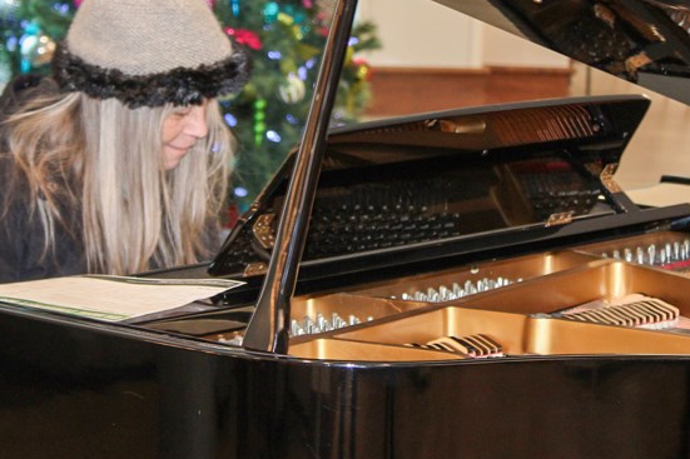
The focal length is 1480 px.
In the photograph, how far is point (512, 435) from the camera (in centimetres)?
158

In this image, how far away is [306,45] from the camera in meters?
4.42

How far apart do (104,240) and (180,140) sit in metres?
0.20

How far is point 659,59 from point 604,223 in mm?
425

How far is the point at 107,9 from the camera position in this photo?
2296 mm

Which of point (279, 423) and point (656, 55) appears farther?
point (656, 55)

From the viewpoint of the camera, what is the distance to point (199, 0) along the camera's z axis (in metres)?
2.35

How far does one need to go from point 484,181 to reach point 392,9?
20.6 feet

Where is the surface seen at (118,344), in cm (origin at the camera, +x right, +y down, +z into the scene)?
(-24, 12, 158)

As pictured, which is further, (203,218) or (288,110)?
(288,110)

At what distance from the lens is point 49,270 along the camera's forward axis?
237cm

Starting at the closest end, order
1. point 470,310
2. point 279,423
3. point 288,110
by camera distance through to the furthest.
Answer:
point 279,423 → point 470,310 → point 288,110

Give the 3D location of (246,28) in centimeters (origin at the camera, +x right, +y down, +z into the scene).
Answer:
(-29, -59, 430)

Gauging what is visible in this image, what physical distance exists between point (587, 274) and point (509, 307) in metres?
0.21

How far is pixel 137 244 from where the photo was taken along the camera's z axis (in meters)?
2.39

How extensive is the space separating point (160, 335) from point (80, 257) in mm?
831

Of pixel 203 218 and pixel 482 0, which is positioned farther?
pixel 203 218

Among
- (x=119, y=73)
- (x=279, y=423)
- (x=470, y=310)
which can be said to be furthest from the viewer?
(x=119, y=73)

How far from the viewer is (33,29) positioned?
4.24m

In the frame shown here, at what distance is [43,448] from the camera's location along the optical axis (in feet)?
5.31

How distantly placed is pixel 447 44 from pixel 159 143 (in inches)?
256

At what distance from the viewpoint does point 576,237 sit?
2.42 m

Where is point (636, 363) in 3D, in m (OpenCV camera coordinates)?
(0.31, 0.14, 1.61)
